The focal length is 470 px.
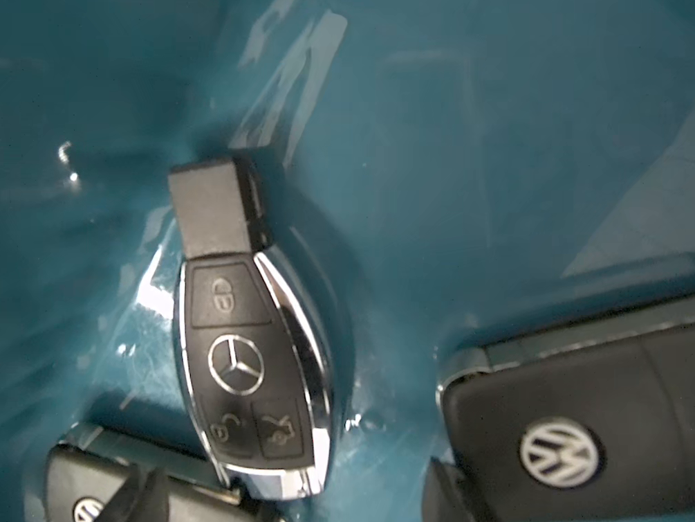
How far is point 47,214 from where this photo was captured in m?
0.079

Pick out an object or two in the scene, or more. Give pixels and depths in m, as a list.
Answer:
- Mercedes-star car key (248, 375): 0.101 m

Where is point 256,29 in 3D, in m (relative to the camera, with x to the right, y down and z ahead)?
(-0.019, -0.045, 0.093)

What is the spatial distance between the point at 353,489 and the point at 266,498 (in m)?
0.022

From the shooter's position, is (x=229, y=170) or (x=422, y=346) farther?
(x=422, y=346)

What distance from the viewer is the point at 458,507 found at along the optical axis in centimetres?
8.5

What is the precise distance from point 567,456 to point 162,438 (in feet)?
0.327

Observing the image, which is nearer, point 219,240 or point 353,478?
point 219,240

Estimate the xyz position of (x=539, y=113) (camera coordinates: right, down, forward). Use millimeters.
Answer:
(36, -26, 92)

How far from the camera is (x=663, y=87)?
3.48 inches

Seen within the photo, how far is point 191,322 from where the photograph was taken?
3.95 inches

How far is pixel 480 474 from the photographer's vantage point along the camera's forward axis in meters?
0.098

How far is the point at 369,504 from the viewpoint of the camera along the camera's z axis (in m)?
0.125

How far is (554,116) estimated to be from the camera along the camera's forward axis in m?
0.092

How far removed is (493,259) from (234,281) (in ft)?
0.179

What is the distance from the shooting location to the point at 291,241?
0.107 metres

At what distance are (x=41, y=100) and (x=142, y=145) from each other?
30 mm
